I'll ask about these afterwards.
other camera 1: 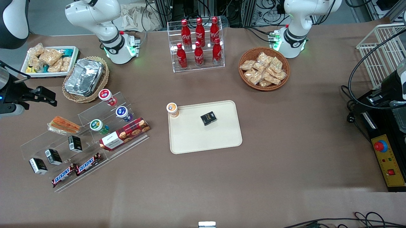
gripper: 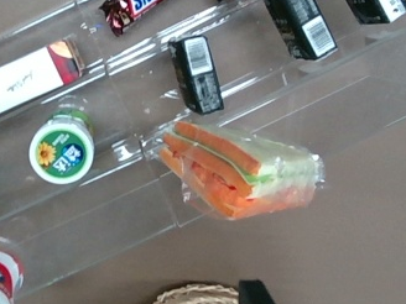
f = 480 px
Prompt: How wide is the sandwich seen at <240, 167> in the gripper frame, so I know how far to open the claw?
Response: Approximately 66 millimetres.

